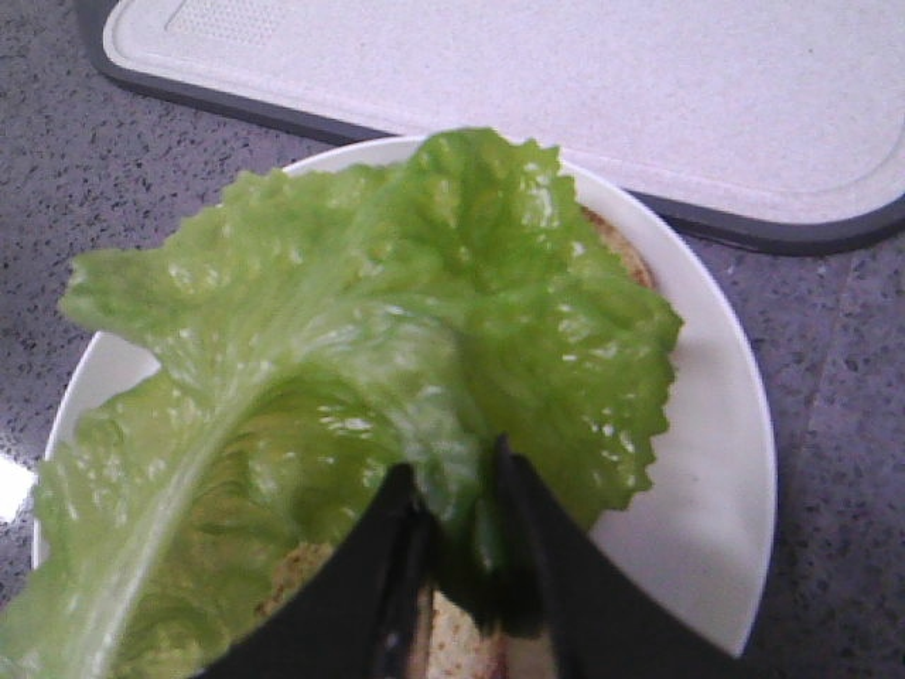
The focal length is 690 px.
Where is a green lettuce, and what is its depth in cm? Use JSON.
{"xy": [347, 324], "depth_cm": 11.8}
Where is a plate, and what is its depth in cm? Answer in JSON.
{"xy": [693, 538], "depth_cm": 15.6}
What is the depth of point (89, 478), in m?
0.133
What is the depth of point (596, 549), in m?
0.084
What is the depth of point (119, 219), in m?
0.252
